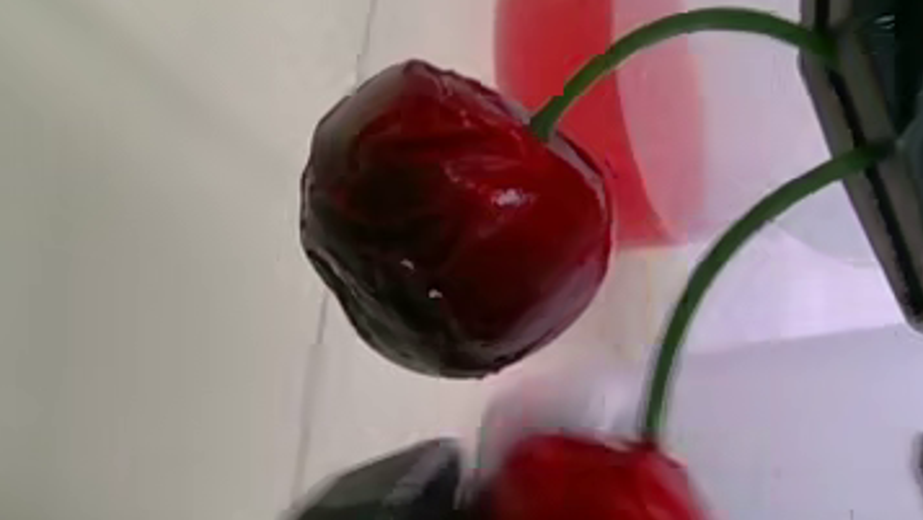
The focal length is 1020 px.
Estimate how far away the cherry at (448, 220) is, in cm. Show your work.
Physical size: about 2.8 cm
Opposite edges: (367, 343), (522, 111)
Size in the image = sqrt((522 - 367)^2 + (343 - 111)^2) = 279 px
Depth = focal length * physical size / size in the image = 1020 * 2.8 / 279 = 10.2 cm
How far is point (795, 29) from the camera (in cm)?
10.4
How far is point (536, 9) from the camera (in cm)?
45.9
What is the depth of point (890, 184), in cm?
8.9
